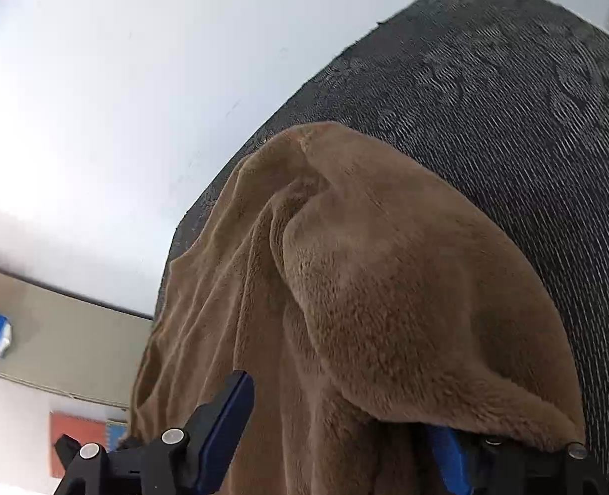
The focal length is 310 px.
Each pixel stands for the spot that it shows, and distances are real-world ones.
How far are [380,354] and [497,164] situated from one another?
139 mm

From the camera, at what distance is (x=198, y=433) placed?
7.5 centimetres

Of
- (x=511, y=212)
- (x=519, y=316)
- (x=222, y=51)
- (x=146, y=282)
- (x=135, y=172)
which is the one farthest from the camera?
(x=146, y=282)

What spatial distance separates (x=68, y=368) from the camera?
2.842 ft

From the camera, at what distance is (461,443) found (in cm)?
6.2

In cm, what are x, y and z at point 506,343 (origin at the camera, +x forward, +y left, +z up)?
(8.3, -6.7, -3.0)

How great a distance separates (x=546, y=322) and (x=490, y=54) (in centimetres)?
22.3

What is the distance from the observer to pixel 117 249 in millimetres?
774

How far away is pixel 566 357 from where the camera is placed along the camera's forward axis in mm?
72

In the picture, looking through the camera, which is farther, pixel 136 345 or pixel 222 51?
pixel 136 345

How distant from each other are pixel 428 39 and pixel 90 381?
1.37 meters

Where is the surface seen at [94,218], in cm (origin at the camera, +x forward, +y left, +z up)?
(65.3, 53.4, 9.1)

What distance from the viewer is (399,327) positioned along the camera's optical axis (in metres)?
0.09

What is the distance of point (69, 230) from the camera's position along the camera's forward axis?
0.68 metres

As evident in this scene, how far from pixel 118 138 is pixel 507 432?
62.8 centimetres

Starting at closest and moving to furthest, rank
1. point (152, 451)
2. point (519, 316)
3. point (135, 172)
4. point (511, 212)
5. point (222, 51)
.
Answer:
point (152, 451)
point (519, 316)
point (511, 212)
point (222, 51)
point (135, 172)

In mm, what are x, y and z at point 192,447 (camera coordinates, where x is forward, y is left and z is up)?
(69, 33, -55)

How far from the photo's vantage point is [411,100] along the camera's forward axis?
0.23 metres

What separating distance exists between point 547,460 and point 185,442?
10.2 centimetres

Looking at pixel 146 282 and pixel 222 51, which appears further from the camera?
pixel 146 282

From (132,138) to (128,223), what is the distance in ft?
0.92

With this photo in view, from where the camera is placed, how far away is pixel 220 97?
430 millimetres

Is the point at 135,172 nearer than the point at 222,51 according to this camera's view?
No
